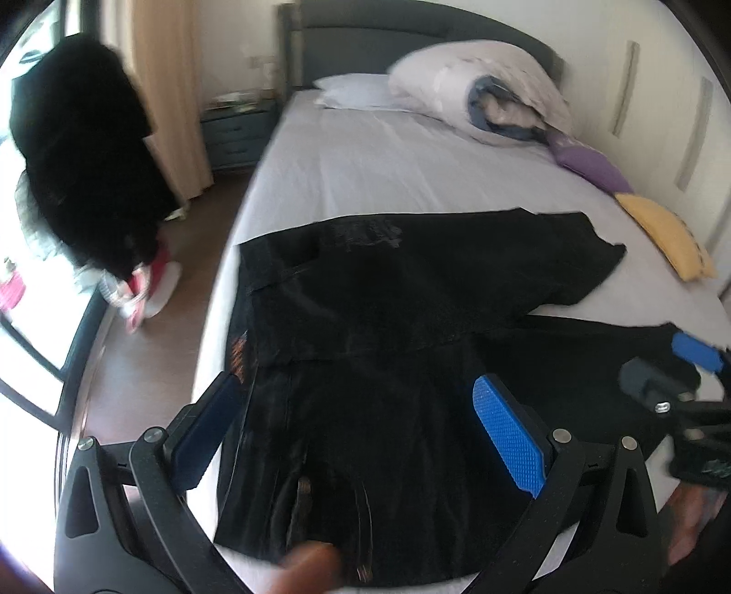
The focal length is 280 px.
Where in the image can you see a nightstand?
(233,132)

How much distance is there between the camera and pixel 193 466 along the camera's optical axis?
67mm

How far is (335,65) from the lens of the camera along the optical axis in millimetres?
1048

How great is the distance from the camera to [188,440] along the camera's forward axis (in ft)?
0.224

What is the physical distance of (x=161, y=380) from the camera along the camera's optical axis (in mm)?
818

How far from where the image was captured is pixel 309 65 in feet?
3.365

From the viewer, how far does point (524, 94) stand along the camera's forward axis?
657mm

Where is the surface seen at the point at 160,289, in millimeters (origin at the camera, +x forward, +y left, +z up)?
(992, 860, 58)

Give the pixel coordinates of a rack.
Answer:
[87,173]

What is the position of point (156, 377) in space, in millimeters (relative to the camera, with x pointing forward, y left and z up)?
(821, 762, -279)

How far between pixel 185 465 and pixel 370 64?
161.1 cm

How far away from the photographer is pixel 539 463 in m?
0.061

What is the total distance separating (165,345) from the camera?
2.959ft
